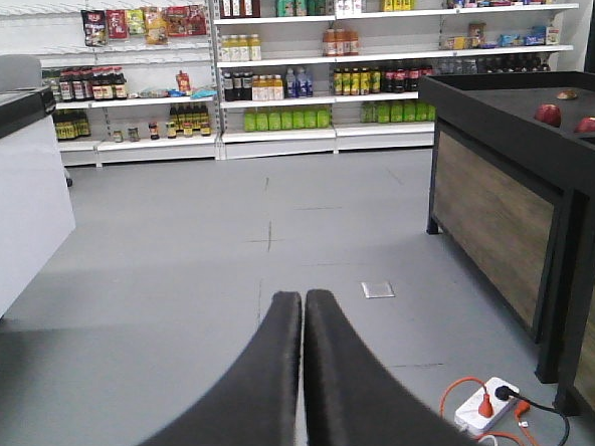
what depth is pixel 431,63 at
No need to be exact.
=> 398 cm
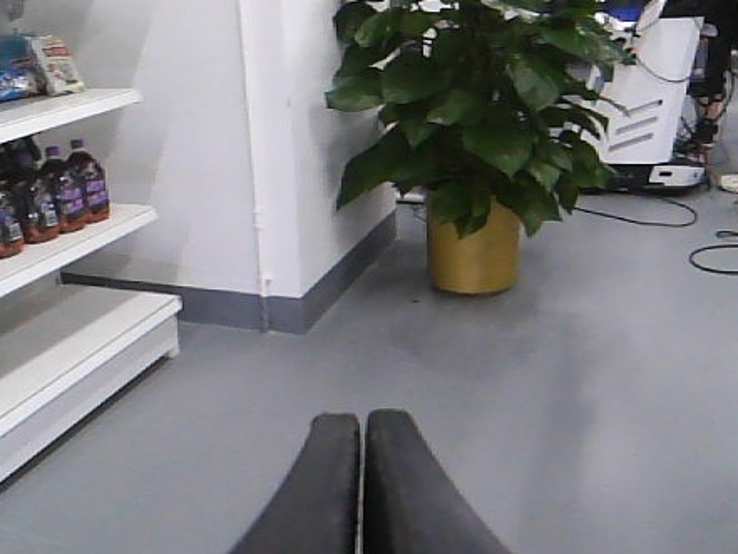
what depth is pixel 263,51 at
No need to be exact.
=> 210 cm
